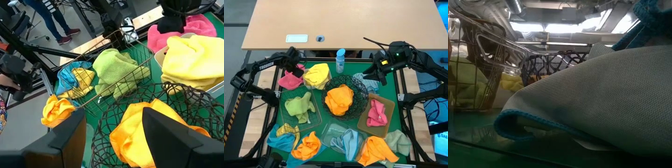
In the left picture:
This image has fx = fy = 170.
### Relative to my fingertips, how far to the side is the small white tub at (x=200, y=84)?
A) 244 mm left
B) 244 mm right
B

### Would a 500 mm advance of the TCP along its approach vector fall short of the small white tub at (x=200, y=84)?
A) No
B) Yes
A

